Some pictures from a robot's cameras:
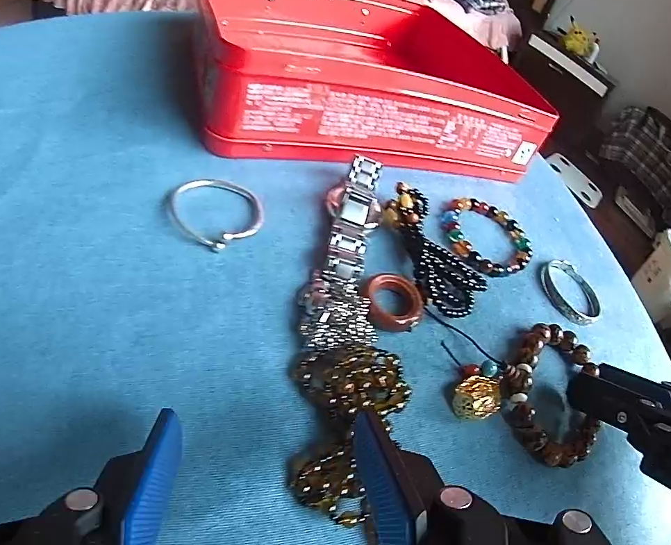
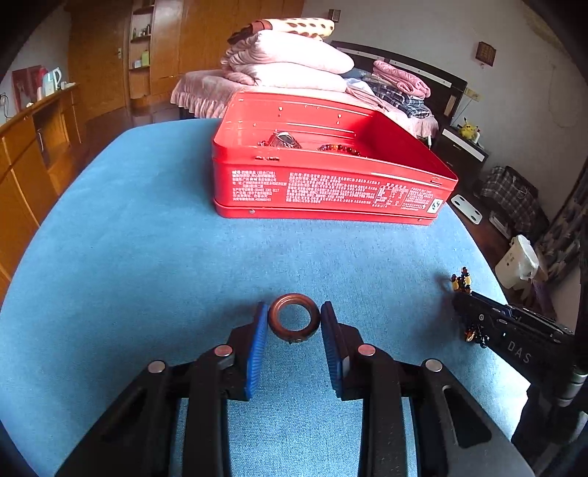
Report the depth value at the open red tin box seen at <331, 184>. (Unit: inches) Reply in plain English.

Roughly 6.9 in.

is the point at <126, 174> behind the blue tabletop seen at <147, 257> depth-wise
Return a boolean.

true

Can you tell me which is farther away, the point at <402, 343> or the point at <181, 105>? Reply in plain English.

The point at <181, 105>, I'd say.

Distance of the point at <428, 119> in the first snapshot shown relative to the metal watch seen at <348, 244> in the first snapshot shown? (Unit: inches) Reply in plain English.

4.2 in

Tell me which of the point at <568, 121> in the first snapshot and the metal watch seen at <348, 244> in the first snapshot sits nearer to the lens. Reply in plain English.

The metal watch seen at <348, 244> in the first snapshot is nearer.

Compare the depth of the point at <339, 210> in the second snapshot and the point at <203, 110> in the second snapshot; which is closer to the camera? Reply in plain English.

The point at <339, 210> in the second snapshot, I think.

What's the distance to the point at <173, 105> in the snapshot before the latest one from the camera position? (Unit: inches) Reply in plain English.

10.0 in or so.

